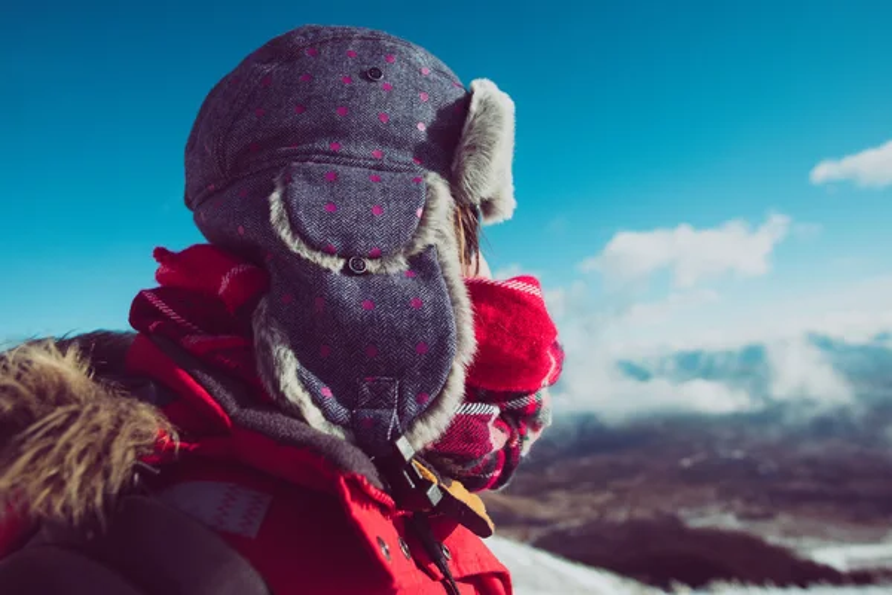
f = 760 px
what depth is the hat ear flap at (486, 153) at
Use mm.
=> Maybe 556 mm.
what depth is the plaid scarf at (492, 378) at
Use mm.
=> Maybe 546 mm.
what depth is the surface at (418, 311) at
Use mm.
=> Maybe 487 mm.
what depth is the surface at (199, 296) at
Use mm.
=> Maybe 516 mm.
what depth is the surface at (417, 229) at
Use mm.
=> Maybe 506 mm.
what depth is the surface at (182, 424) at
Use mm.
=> Maybe 451 mm.
